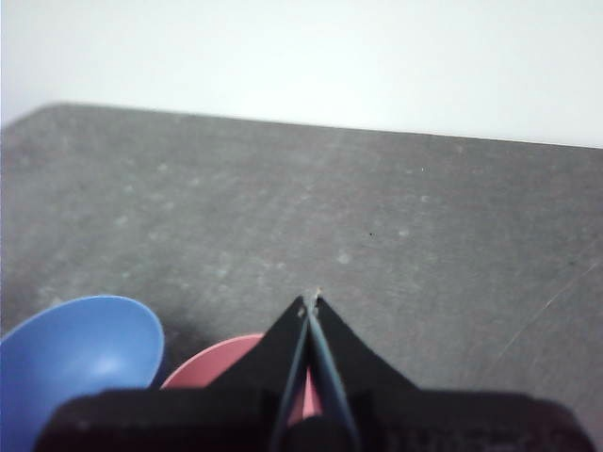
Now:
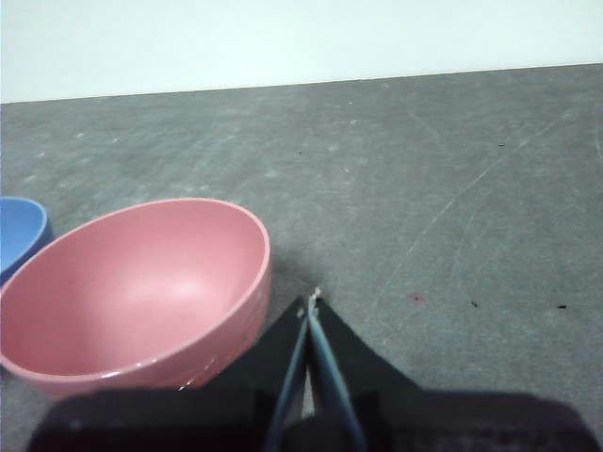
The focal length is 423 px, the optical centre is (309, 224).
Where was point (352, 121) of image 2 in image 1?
[423, 198]
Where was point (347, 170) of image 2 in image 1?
[416, 269]
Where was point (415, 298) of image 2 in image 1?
out of view
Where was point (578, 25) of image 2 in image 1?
out of view
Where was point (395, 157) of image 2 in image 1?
[464, 259]
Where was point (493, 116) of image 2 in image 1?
[567, 218]
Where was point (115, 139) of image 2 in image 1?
[196, 181]
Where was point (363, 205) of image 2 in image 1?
[431, 321]
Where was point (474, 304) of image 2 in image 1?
out of view
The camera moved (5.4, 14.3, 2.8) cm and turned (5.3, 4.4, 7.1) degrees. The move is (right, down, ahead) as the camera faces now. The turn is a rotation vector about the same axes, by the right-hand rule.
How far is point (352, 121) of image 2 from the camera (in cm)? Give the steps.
In image 1: (423, 198)
Lens distortion: small
With the camera's turn undone = (423, 198) rotated by (-5.3, -4.4, -7.1) degrees = (387, 226)
Parallax in y = 226 − 121 = 105 px
Pixels from centre = 226 − 224 = 2 px
Depth = (focal length × move down − pixels from centre × move ahead) ÷ parallax = (423 × 14.3 − 2 × 2.8) ÷ 105 = (6048.9 − 5.6) ÷ 105 = 6043.3 ÷ 105 = 57.6 cm
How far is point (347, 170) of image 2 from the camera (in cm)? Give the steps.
In image 1: (416, 269)
Lens distortion: small
With the camera's turn undone = (416, 269) rotated by (-5.3, -4.4, -7.1) degrees = (390, 296)
Parallax in y = 296 − 170 = 126 px
Pixels from centre = 296 − 224 = 72 px
Depth = (focal length × move down − pixels from centre × move ahead) ÷ parallax = (423 × 14.3 − 72 × 2.8) ÷ 126 = (6048.9 − 201.6) ÷ 126 = 5847.3 ÷ 126 = 46.4 cm
